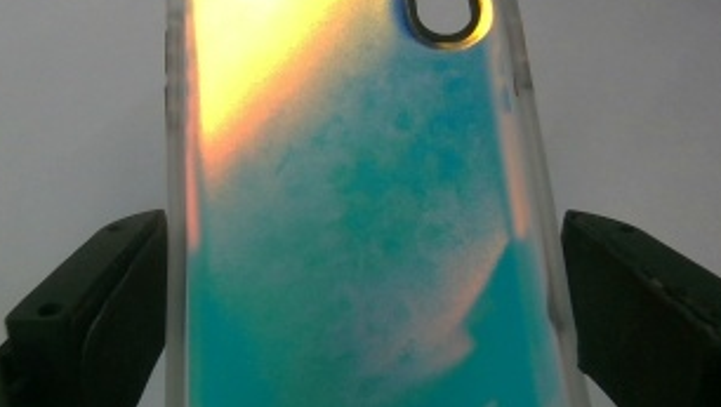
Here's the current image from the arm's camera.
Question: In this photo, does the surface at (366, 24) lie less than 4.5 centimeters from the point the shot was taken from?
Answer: no

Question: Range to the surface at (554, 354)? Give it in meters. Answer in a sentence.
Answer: Along the camera's viewing axis, the surface at (554, 354) is 0.085 meters out.

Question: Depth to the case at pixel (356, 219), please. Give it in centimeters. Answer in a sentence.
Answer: The distance from the camera to the case at pixel (356, 219) is 8.7 centimeters.

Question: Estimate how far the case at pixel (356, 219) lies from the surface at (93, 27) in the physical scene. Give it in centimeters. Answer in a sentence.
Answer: As the crow flies, the surface at (93, 27) to the case at pixel (356, 219) is 21.5 centimeters.

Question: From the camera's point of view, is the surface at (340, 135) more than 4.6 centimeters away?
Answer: yes

